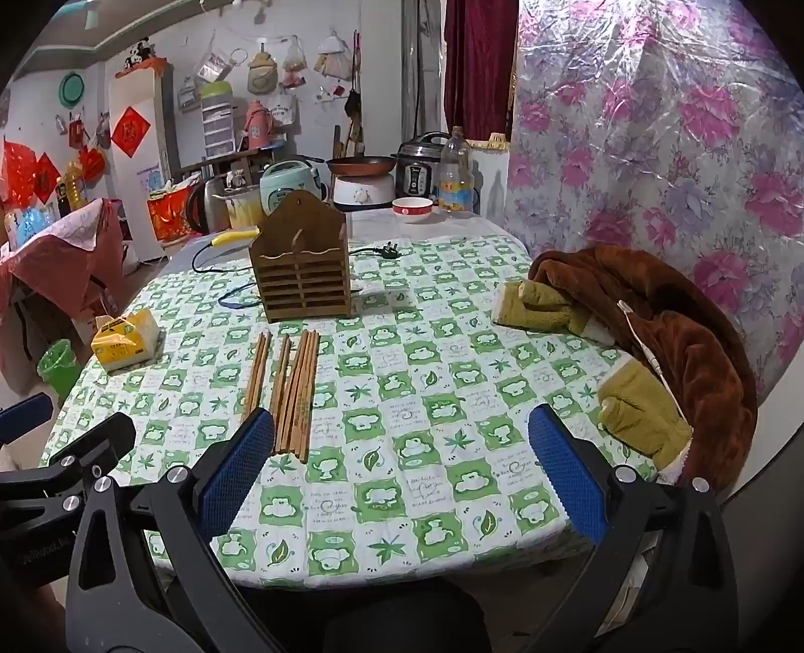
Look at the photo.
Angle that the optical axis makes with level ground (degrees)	37
